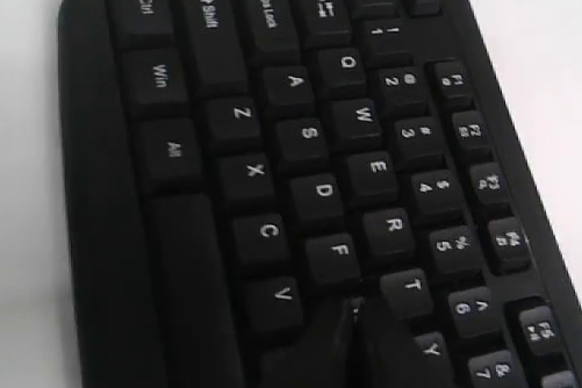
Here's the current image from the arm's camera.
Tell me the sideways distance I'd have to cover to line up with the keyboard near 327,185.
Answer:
Left 0.7 cm
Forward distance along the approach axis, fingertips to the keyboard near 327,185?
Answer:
6.4 cm
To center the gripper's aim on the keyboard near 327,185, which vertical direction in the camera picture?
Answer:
Up
